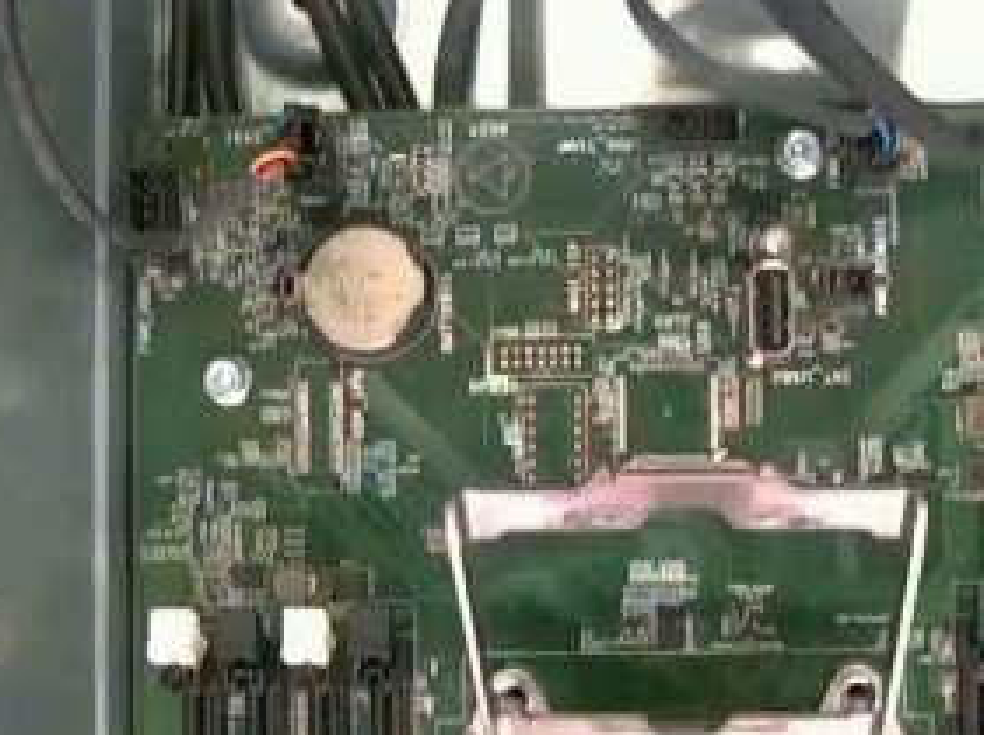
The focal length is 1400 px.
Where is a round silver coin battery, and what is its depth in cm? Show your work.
Position in the image: (362, 288)
Endpoints: (316, 237), (417, 338)
Apparent size = √((417 - 316)² + (338 - 237)²) = 143 px
True size ≈ 2.3 cm
Depth = focal length · true size / apparent size = 1400 · 2.3 / 143 = 22.5 cm
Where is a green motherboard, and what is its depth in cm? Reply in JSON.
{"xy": [684, 250], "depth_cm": 22.7}
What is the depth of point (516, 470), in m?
0.22
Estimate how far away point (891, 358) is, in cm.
22.5
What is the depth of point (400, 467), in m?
0.23
